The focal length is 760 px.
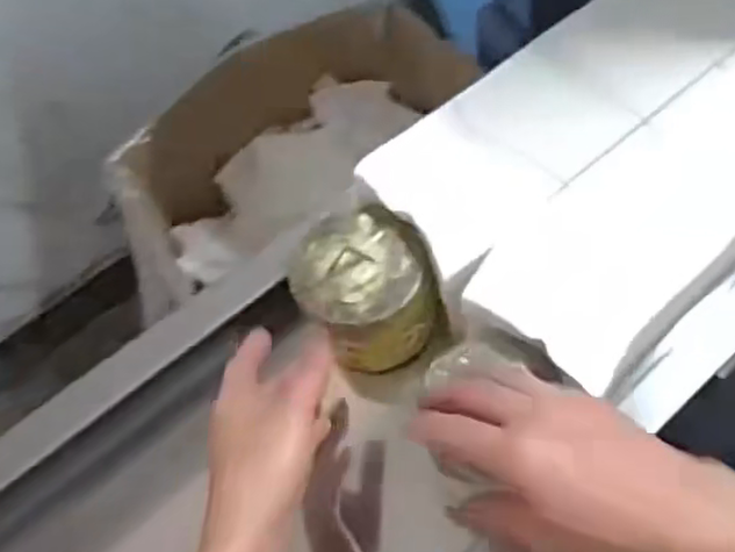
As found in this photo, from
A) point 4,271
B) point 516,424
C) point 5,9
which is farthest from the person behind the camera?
point 4,271

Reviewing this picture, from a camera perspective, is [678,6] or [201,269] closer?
[678,6]

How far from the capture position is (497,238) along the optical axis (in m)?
0.515

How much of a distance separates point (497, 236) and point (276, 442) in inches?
7.59

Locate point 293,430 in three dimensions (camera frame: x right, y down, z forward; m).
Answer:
(-0.037, 0.084, 0.449)

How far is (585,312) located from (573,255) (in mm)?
42

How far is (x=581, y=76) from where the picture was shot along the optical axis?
56.4cm

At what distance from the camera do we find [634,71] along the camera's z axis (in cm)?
57.1

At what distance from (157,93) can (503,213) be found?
1.007m

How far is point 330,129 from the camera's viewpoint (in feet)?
3.818

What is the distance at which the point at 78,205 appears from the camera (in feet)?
4.960

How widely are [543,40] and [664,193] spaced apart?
0.171 meters

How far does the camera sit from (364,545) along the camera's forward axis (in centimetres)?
70.6

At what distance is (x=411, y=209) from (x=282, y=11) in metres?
0.898

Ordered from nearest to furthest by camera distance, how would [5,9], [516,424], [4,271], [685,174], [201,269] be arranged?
1. [516,424]
2. [685,174]
3. [201,269]
4. [5,9]
5. [4,271]

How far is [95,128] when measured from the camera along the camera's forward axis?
1409 millimetres

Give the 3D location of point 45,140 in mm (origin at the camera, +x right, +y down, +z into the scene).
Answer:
(-516, -232, 1396)

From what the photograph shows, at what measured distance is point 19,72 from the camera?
1.300 metres

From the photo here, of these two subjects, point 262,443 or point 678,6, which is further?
point 678,6

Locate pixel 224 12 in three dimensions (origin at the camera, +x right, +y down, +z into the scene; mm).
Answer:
(-227, -443, 1322)

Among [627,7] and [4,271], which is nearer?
[627,7]

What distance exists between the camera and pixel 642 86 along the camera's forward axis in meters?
0.559

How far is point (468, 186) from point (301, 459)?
0.707 feet
